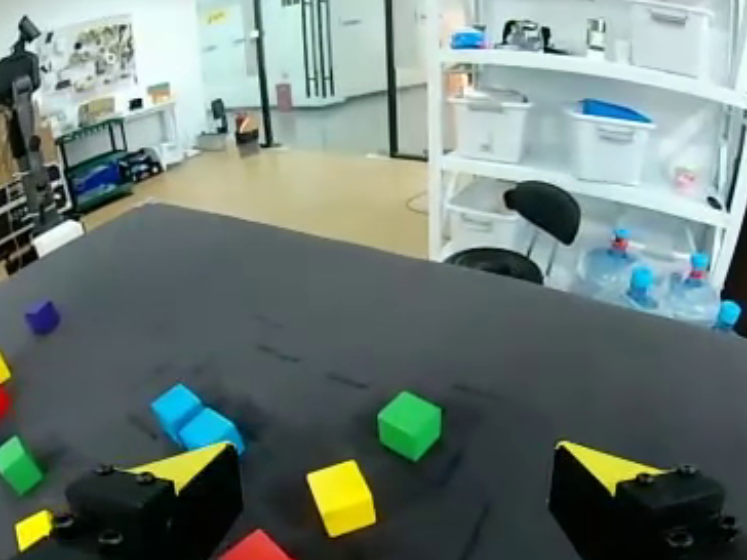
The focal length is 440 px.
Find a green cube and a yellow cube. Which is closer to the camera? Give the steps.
Green cube: at (409, 419), depth ≈ 26.9 cm
Yellow cube: at (341, 491), depth ≈ 22.2 cm
Depths: 22.2 < 26.9
Closer: yellow cube
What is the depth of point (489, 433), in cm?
29.3
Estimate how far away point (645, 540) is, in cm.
6.1
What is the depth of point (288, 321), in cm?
41.3
